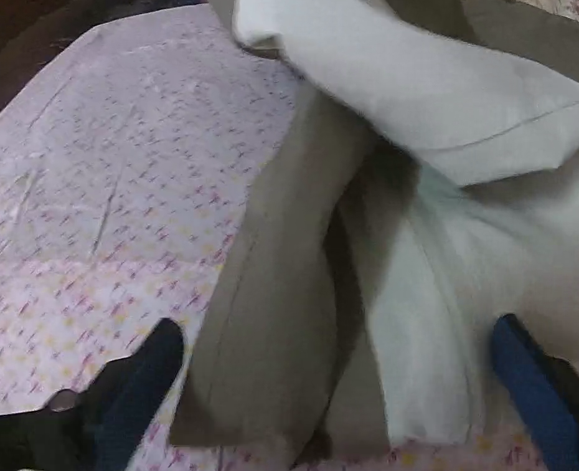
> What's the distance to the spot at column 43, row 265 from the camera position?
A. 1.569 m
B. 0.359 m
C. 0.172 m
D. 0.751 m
C. 0.172 m
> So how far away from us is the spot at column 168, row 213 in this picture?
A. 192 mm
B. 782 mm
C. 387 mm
A. 192 mm
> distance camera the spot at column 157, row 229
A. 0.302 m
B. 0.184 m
B. 0.184 m
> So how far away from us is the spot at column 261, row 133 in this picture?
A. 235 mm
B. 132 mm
A. 235 mm
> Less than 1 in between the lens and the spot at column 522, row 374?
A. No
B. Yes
A. No
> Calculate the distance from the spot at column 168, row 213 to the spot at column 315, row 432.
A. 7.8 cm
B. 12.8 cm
B. 12.8 cm
